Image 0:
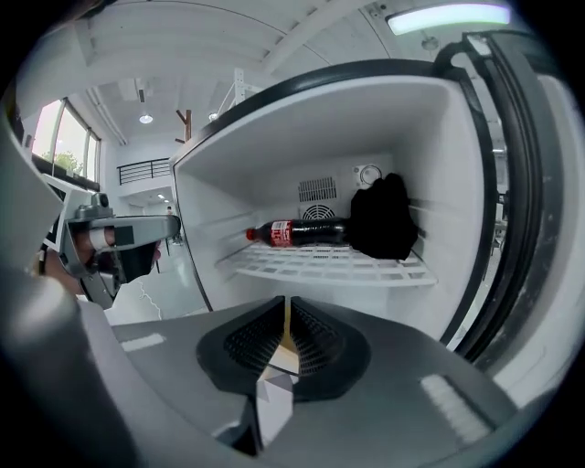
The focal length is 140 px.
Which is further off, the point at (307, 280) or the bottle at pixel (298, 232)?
bottle at pixel (298, 232)
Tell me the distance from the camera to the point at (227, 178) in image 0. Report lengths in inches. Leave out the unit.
11.1
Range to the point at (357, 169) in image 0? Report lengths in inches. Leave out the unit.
10.3
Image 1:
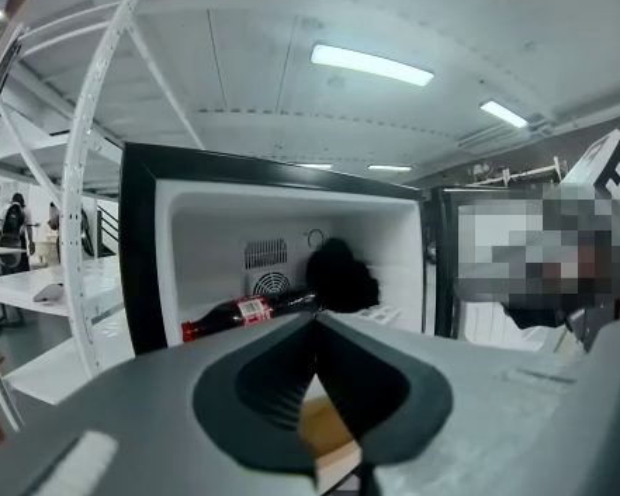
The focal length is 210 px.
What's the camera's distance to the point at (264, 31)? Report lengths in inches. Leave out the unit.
48.4
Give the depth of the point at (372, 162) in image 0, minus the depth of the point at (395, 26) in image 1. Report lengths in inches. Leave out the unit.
-35.1
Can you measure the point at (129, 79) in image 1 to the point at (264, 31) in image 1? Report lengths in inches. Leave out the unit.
55.0
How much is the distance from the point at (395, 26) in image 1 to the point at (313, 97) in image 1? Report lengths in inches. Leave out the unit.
56.2
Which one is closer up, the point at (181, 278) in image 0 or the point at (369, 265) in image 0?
point at (369, 265) in image 0
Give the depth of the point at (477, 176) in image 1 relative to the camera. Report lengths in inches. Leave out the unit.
141.5
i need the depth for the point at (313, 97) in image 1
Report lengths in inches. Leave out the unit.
93.0
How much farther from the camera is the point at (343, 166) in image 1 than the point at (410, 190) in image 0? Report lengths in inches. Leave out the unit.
179.8
